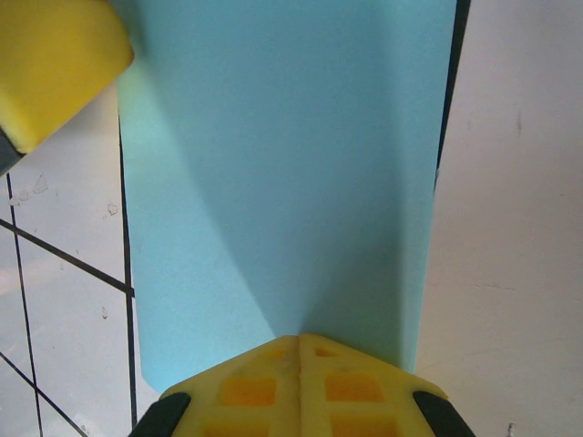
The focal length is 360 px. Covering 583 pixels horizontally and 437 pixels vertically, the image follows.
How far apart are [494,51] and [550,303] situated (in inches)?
1.75

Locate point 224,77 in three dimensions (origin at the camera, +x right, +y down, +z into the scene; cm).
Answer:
(-1.7, -3.7, 9.2)

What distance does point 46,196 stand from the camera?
0.160m

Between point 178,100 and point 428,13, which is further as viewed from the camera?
point 178,100

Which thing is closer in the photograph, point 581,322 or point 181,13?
point 581,322

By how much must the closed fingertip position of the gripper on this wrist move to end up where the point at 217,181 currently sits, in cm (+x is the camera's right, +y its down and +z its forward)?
(-2.3, -4.6, 0.8)

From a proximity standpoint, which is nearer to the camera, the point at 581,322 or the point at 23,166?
the point at 581,322

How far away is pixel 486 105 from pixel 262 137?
49mm

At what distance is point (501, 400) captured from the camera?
0.070 m

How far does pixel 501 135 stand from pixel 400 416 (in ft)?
0.164

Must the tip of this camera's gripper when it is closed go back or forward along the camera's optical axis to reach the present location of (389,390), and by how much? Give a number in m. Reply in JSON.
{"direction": "back", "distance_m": 0.029}

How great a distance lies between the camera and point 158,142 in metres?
0.111

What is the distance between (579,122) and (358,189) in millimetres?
39

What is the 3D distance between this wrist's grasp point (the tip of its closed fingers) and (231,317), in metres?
0.025

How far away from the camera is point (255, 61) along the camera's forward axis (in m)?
0.086

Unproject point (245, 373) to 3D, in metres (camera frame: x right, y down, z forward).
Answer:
(-0.009, 0.030, 0.071)

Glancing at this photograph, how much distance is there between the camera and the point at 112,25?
0.296 ft

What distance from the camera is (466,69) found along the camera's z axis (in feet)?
0.205

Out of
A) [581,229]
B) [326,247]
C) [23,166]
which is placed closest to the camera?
[581,229]

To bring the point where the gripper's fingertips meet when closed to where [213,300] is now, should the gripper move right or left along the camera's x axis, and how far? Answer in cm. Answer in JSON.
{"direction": "left", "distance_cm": 2.6}

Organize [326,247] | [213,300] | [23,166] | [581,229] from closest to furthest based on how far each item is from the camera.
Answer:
[581,229] → [326,247] → [213,300] → [23,166]

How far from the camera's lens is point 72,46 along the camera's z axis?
8.2cm

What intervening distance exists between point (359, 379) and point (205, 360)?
6.5 centimetres

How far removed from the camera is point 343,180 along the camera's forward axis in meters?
0.079

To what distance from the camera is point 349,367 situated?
2.84 inches

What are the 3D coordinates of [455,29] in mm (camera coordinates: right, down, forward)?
(29, -34, 62)

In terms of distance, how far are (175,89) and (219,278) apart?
0.056 meters
